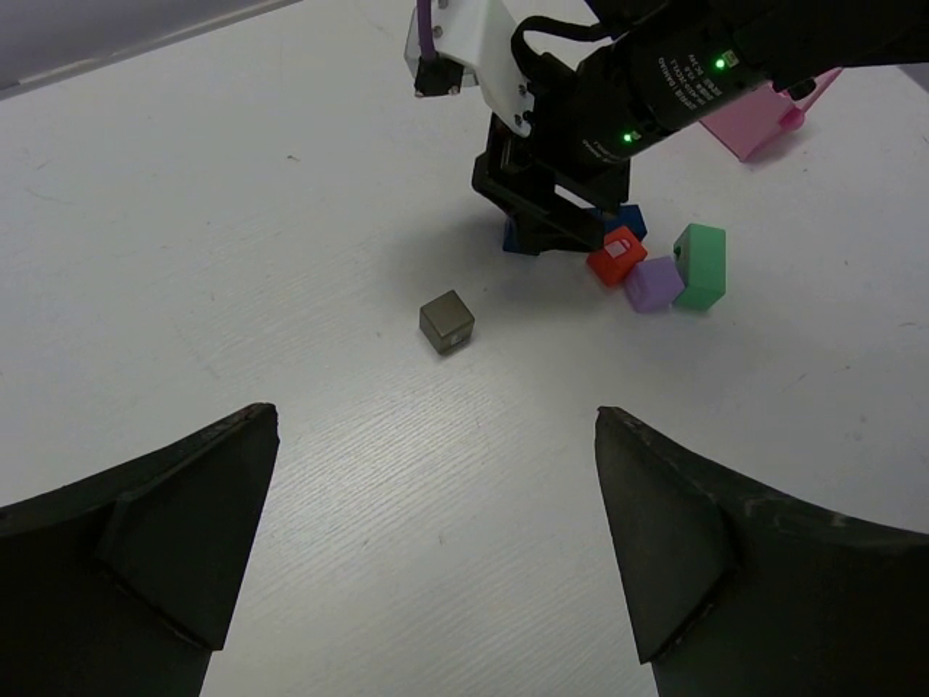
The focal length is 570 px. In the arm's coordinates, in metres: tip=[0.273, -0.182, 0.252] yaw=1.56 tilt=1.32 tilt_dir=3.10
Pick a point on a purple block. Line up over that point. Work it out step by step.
Purple block: pixel (653, 283)
Where the gripper would land: (404, 534)
Gap right in the picture ≈ 0.177 m
Gap up in the picture ≈ 0.177 m
Picture right, in the arm's axes = (cos(yaw), sin(yaw)) = (cos(1.56), sin(1.56)) = (0.011, 1.000)
Picture up, in the arm's axes = (-sin(yaw), cos(yaw)) = (-1.000, 0.011)
Move = gap right · picture right + gap up · picture up = 0.177 · (0.011, 1.000) + 0.177 · (-1.000, 0.011) = (-0.175, 0.179) m
Target = tip + move = (0.273, -0.182) + (-0.175, 0.179) = (0.098, -0.003) m
Distance to move = √((-0.175)² + 0.179²) = 0.250 m
Lined up before the move (within 0.02 m)? 0.250 ≥ 0.02, so no
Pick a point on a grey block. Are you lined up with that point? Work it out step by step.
Grey block: pixel (447, 321)
Where the gripper would land: (404, 534)
Gap right in the picture ≈ 0.024 m
Gap up in the picture ≈ 0.138 m
Picture right, in the arm's axes = (cos(yaw), sin(yaw)) = (cos(1.56), sin(1.56)) = (0.011, 1.000)
Picture up, in the arm's axes = (-sin(yaw), cos(yaw)) = (-1.000, 0.011)
Move = gap right · picture right + gap up · picture up = 0.024 · (0.011, 1.000) + 0.138 · (-1.000, 0.011) = (-0.138, 0.026) m
Target = tip + move = (0.273, -0.182) + (-0.138, 0.026) = (0.135, -0.156) m
Distance to move = √((-0.138)² + 0.026²) = 0.140 m
Lined up (within 0.02 m)? 0.140 ≥ 0.02, so no
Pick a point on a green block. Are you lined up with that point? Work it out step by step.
Green block: pixel (701, 266)
Where the gripper would land: (404, 534)
Gap right in the picture ≈ 0.218 m
Gap up in the picture ≈ 0.194 m
Picture right, in the arm's axes = (cos(yaw), sin(yaw)) = (cos(1.56), sin(1.56)) = (0.011, 1.000)
Picture up, in the arm's axes = (-sin(yaw), cos(yaw)) = (-1.000, 0.011)
Move = gap right · picture right + gap up · picture up = 0.218 · (0.011, 1.000) + 0.194 · (-1.000, 0.011) = (-0.192, 0.220) m
Target = tip + move = (0.273, -0.182) + (-0.192, 0.220) = (0.081, 0.038) m
Distance to move = √((-0.192)² + 0.220²) = 0.292 m
Lined up (within 0.02 m)? 0.292 ≥ 0.02, so no
